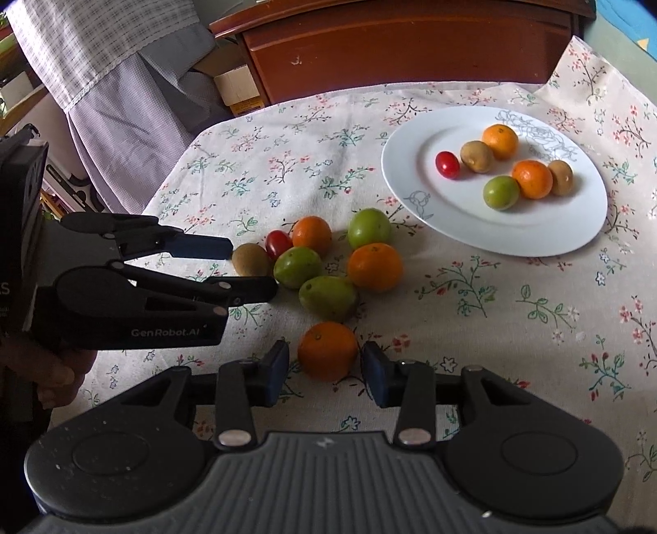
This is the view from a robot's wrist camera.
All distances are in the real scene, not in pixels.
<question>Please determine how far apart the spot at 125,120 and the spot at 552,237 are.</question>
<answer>69.3 centimetres.</answer>
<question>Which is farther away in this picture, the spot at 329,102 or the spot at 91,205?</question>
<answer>The spot at 91,205.</answer>
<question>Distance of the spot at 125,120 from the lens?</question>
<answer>46.1 centimetres.</answer>
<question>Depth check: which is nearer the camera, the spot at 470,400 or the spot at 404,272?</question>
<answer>The spot at 470,400.</answer>
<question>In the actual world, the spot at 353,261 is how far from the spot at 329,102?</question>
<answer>28.7 centimetres.</answer>
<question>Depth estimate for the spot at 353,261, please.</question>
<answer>18.2 centimetres.</answer>
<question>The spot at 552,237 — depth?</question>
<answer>16.6 centimetres.</answer>
